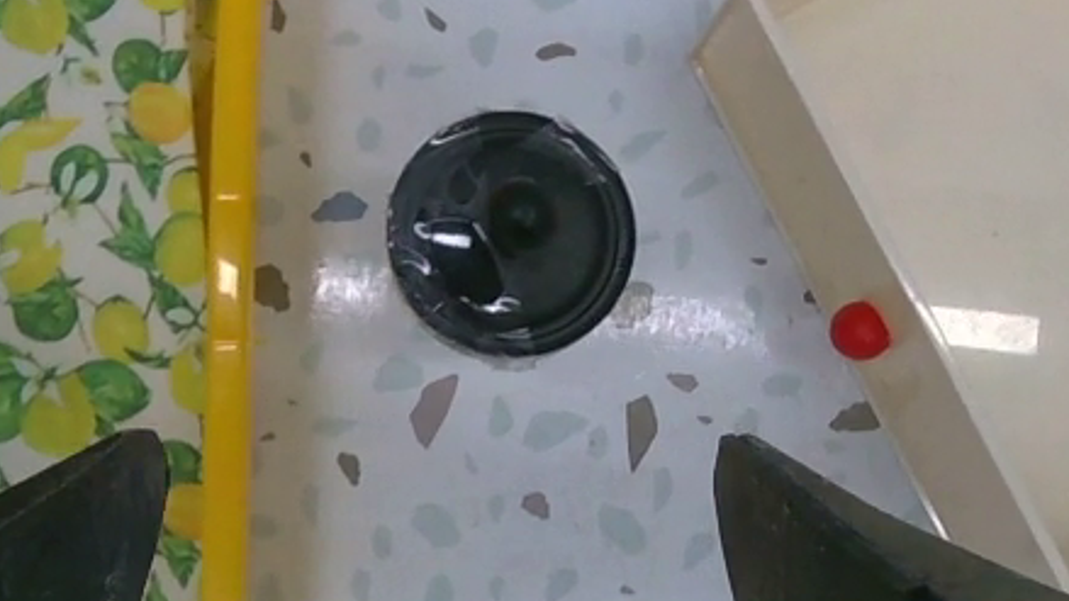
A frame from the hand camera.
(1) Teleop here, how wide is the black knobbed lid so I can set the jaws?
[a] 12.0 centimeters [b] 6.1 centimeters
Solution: b
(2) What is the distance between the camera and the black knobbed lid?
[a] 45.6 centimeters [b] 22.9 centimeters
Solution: b
